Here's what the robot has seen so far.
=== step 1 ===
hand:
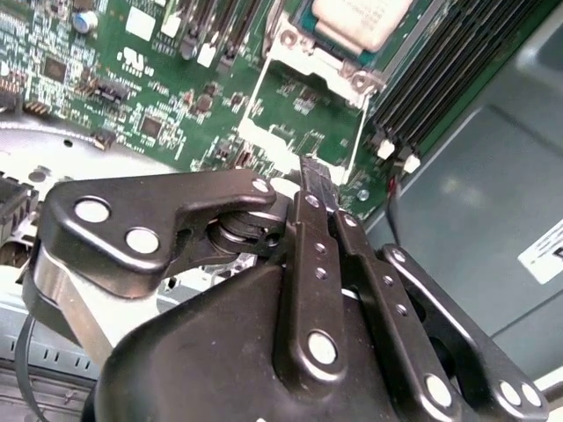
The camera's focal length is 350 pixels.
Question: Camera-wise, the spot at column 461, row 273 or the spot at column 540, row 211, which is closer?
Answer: spot at column 540, row 211

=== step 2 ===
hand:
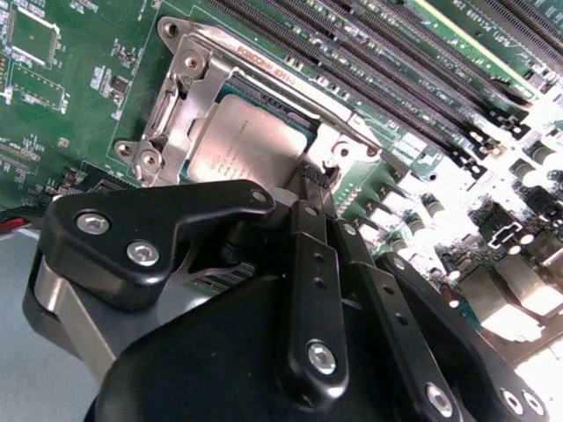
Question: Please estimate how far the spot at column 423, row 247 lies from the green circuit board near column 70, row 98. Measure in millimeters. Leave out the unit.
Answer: 178

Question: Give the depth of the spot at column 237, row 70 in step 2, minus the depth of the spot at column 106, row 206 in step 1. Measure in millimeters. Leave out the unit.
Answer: 58

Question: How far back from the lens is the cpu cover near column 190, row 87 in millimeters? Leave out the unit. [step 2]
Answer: 133

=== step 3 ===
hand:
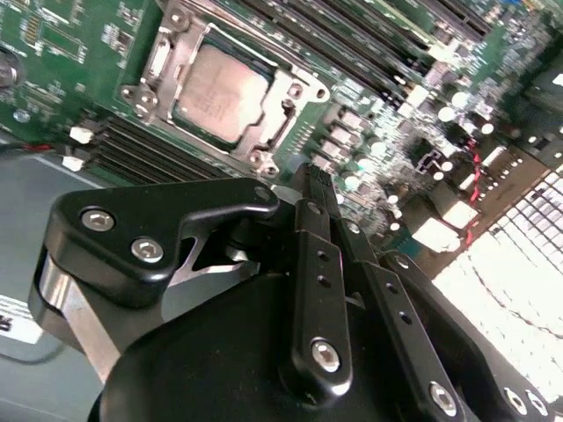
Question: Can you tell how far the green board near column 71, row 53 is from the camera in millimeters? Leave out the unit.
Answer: 188

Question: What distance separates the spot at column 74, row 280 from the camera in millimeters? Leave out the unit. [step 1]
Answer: 67

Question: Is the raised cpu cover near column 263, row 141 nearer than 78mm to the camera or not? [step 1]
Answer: no

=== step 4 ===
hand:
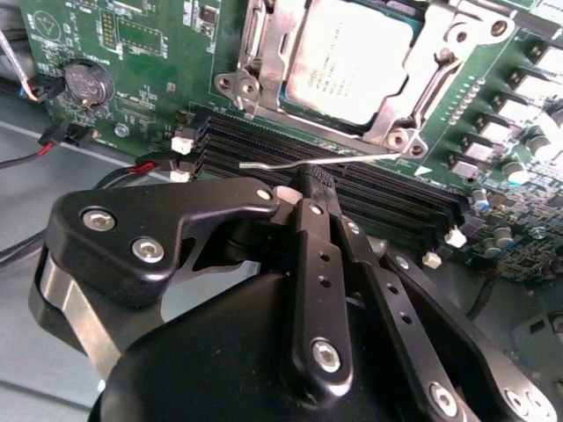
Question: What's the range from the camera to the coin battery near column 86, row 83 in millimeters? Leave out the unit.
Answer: 166

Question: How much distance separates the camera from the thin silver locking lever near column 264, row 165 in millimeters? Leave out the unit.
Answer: 184

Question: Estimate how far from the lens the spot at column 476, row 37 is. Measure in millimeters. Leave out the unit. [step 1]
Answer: 186

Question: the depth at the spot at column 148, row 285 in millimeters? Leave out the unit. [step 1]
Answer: 68

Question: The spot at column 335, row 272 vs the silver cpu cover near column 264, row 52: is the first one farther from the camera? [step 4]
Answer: no

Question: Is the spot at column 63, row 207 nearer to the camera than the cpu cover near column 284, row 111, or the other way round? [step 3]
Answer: spot at column 63, row 207

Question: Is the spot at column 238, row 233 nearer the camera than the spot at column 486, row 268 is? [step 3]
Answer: yes

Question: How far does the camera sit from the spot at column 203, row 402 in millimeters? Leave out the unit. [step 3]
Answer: 54

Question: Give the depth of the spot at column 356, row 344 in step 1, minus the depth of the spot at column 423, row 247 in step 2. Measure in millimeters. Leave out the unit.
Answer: -102

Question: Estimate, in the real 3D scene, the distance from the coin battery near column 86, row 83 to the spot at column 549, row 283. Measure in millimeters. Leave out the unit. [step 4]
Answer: 275

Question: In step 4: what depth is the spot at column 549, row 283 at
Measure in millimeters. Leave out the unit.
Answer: 203

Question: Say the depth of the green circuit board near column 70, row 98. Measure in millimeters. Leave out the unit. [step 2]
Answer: 144

